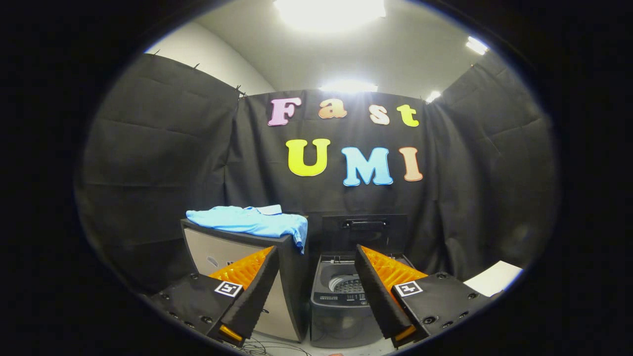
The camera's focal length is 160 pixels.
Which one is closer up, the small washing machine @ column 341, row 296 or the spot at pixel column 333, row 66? It's the small washing machine @ column 341, row 296.
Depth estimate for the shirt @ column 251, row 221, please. 42.8 cm from the camera.
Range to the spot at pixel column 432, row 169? Estimated at 103.4 cm.
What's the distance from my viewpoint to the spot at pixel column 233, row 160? 106.3 cm or so.
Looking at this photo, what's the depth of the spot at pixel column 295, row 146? The camera is 117.1 cm from the spot at pixel column 295, row 146.
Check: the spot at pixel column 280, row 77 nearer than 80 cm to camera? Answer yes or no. No
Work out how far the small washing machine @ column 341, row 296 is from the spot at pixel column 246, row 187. Best guess: 98.7 cm.
